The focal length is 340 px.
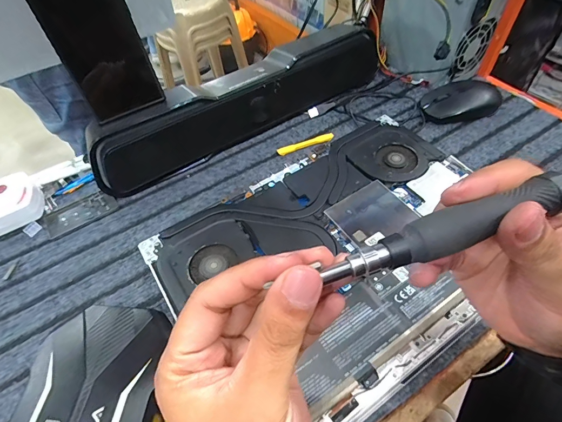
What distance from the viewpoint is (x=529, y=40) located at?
68.6cm

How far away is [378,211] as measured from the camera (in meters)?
0.37

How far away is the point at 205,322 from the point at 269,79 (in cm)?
35.8

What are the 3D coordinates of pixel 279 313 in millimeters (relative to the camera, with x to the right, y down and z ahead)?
(-1, 42, 141)

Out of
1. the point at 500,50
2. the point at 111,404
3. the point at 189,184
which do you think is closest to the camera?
the point at 111,404

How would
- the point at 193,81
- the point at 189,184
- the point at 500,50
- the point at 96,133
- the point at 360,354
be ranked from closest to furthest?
the point at 360,354
the point at 96,133
the point at 189,184
the point at 500,50
the point at 193,81

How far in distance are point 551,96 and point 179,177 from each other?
39.42 inches

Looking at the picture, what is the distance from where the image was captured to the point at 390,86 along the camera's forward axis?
1.763ft

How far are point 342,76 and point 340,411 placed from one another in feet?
1.57

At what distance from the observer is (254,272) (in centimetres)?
14.9

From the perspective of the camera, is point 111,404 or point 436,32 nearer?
point 111,404

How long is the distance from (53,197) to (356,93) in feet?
1.47

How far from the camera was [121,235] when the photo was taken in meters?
0.40

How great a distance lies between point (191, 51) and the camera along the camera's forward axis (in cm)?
142.4

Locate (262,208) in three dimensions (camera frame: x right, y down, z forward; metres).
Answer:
(-0.020, -0.003, 0.379)

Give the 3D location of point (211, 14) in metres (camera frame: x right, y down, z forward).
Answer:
(-0.295, -0.826, 1.444)

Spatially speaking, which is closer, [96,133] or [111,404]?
[111,404]

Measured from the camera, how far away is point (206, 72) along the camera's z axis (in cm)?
200.1

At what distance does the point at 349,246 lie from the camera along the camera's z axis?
350mm

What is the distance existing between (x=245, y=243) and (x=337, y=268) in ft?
0.68

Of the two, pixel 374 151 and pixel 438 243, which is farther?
pixel 374 151

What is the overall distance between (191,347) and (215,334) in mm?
12

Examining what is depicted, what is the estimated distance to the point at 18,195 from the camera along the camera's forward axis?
1.303 feet
